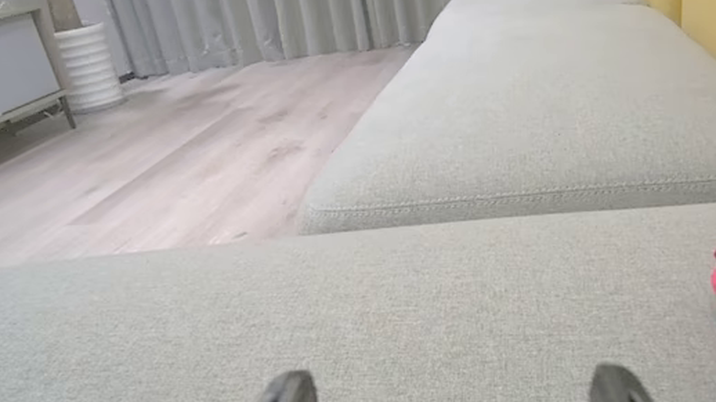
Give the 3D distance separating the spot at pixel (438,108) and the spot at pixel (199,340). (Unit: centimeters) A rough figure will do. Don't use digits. Fifty-six centimetres.
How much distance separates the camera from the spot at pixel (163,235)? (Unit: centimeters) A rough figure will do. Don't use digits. One hundred seventy-five centimetres.
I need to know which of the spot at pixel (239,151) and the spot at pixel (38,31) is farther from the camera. The spot at pixel (38,31).
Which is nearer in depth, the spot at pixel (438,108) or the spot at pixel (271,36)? The spot at pixel (438,108).
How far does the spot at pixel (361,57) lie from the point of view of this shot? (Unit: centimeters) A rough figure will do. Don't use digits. Three hundred sixty-eight centimetres.
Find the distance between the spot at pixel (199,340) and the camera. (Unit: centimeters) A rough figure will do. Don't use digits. Forty centimetres.
